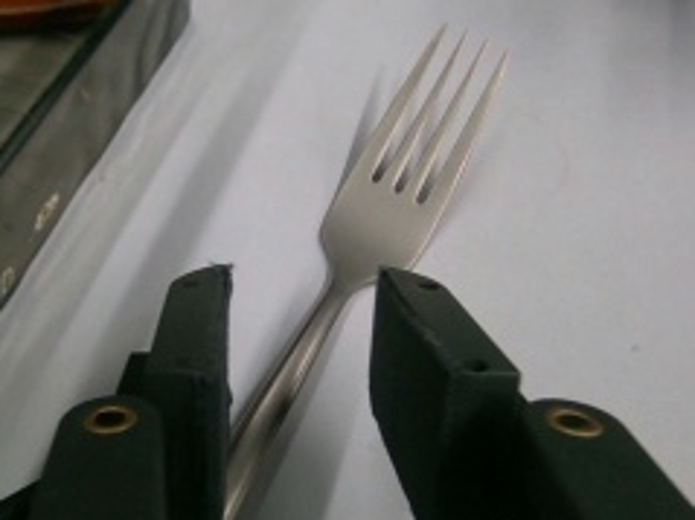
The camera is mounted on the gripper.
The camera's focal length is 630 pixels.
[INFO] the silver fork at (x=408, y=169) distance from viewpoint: 16.7 cm
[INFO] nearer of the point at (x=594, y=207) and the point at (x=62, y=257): The point at (x=62, y=257)
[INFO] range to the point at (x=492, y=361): 7.6 cm
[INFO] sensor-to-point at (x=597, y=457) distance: 6.7 cm
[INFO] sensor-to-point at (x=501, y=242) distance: 16.0 cm
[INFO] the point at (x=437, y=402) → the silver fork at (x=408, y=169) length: 9.9 cm
